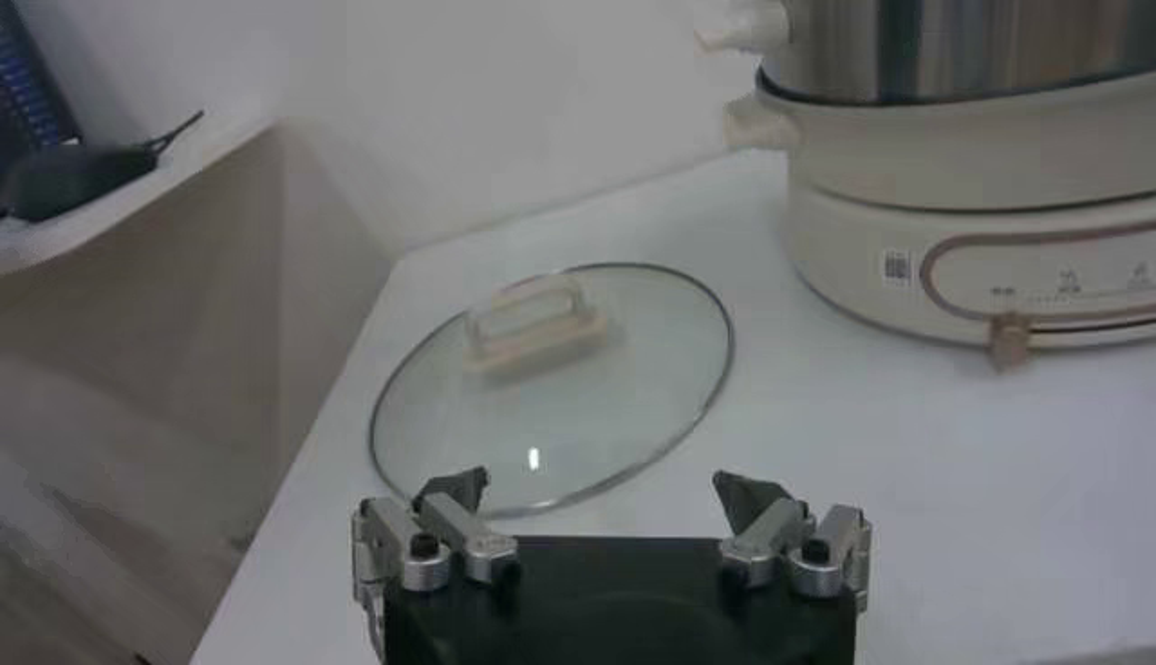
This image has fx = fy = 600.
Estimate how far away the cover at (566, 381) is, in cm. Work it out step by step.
Physical size ≈ 27.3 cm
Opposite edges: (379, 476), (721, 304)
Size in pixels = √((721 - 379)² + (476 - 304)²) = 383 px
Distance = focal length × physical size / size in pixels = 600 × 27.3 / 383 = 42.8 cm
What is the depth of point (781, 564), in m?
0.151
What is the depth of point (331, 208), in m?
0.712
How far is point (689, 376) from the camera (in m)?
0.393
